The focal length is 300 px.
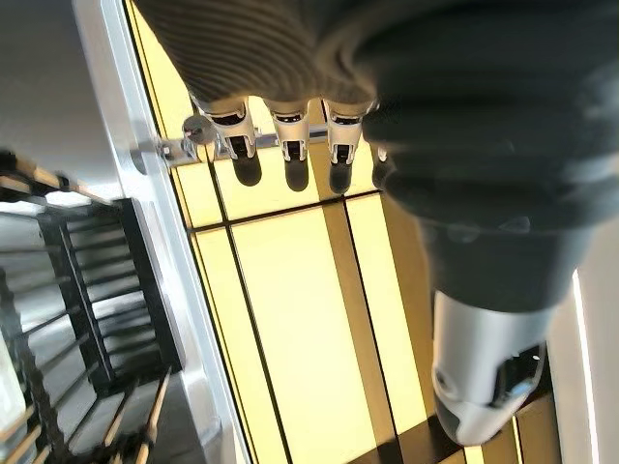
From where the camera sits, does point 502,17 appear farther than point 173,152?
No

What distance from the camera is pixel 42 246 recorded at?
32.7cm

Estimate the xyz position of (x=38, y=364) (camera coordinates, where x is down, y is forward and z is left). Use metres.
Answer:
(0.101, 0.265, 0.244)

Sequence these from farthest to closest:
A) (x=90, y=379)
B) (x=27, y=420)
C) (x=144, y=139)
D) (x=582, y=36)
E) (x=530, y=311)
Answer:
(x=144, y=139) > (x=90, y=379) > (x=27, y=420) > (x=530, y=311) > (x=582, y=36)

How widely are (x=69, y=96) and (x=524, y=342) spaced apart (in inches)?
20.94

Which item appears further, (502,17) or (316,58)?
(316,58)

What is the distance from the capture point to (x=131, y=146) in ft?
1.412

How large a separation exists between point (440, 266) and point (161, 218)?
0.451 m

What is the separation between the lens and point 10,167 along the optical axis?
0.144 metres

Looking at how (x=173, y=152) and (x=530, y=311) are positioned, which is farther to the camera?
(x=173, y=152)

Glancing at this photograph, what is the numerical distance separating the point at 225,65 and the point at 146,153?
44.0 cm

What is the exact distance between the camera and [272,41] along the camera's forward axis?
2.67 inches

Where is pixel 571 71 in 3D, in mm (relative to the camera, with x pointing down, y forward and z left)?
(-27, 45, -38)

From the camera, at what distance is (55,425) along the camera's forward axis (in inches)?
9.76

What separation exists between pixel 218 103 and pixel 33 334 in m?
0.314

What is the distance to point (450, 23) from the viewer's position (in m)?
0.047

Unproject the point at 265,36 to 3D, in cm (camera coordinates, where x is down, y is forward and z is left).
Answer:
(-4.7, 6.7, 1.1)

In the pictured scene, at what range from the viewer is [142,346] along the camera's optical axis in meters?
0.383

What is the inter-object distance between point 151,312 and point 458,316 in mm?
392

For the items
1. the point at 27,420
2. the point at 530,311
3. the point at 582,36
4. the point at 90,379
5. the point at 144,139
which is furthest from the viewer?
the point at 144,139

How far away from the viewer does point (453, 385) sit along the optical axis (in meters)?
0.078

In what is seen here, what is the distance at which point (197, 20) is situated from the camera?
0.067m

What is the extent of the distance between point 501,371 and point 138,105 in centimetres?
53.8
